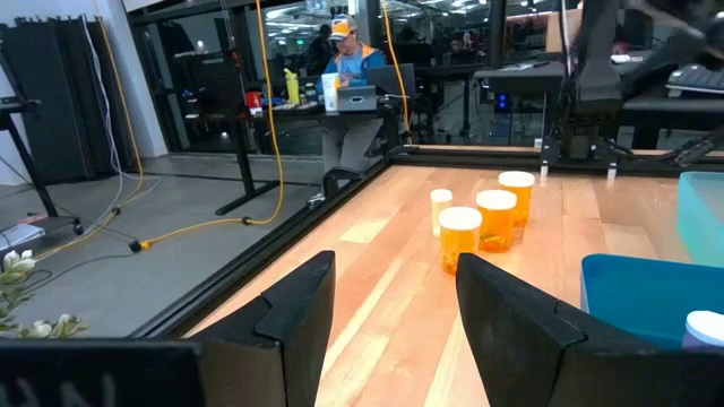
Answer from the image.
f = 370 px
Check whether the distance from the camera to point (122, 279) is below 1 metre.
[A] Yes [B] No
B
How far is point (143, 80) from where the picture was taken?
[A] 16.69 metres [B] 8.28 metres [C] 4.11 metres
C
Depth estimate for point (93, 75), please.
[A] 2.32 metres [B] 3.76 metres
B
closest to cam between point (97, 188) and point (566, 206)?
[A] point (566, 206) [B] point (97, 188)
A
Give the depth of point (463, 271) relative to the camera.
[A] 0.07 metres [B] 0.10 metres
B
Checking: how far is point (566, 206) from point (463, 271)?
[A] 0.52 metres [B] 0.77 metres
A
